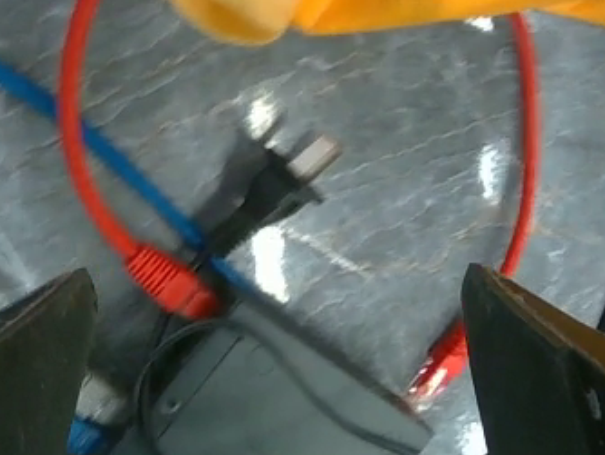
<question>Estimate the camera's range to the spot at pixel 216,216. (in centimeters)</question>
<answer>Approximately 26 centimeters.</answer>
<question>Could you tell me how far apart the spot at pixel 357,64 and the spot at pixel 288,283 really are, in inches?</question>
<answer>Approximately 3 inches.</answer>
